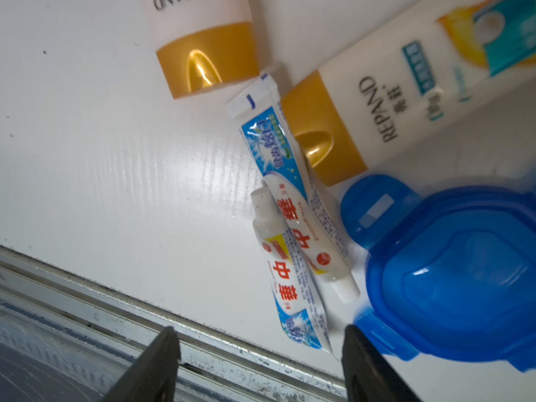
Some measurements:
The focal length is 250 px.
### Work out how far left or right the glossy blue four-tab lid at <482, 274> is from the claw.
10.3 cm to the right.

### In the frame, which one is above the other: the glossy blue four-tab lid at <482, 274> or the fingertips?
The glossy blue four-tab lid at <482, 274>.

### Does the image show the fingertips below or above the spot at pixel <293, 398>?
Above.

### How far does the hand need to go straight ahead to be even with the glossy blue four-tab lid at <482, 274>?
~2.7 cm.

